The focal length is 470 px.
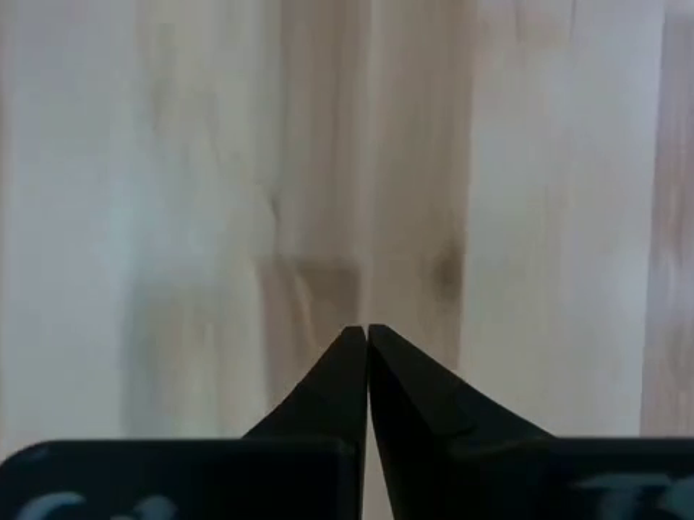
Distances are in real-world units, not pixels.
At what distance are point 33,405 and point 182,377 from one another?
0.176ft

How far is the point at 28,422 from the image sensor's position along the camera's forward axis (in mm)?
163

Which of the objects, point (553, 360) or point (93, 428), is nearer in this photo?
point (93, 428)

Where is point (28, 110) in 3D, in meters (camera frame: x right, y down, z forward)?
(-0.114, -0.053, 0.160)

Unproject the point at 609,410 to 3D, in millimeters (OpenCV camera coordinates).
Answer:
(116, 67, 211)

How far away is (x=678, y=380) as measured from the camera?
0.22m

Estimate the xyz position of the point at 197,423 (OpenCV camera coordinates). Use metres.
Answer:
(-0.057, 0.063, 0.175)

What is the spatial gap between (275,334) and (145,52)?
115 mm

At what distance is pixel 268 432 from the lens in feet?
0.20

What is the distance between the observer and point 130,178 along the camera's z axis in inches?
6.61

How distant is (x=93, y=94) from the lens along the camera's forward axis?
6.48 inches

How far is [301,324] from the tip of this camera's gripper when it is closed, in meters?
0.08

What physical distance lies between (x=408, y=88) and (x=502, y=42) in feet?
0.15

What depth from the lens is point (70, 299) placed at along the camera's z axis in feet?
0.54

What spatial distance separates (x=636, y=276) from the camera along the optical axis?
212mm

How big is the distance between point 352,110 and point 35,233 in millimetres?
126

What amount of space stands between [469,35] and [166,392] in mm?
185

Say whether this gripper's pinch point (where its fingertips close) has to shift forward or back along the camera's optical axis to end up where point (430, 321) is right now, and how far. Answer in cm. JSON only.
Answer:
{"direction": "forward", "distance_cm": 8.3}

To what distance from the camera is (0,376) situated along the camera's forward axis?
0.16 metres

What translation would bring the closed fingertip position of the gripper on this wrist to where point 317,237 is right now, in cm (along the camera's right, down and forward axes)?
(-1.6, -2.9, 7.3)

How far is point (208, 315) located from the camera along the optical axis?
175 millimetres

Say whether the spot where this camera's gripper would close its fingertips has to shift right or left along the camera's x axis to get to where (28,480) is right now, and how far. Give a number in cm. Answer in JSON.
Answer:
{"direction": "left", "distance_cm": 2.9}

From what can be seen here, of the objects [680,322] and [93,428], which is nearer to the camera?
[93,428]

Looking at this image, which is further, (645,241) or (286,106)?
(645,241)

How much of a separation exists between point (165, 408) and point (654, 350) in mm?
211
